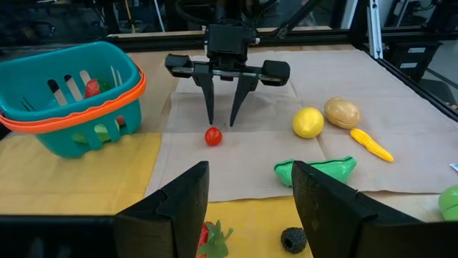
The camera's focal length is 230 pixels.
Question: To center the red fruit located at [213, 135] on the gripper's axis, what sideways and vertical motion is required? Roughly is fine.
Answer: Go 4 cm left and 6 cm down.

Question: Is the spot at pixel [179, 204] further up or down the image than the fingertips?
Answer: The spot at pixel [179, 204] is further down in the image.

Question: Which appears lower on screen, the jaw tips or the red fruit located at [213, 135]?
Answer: The jaw tips are lower in the photo.

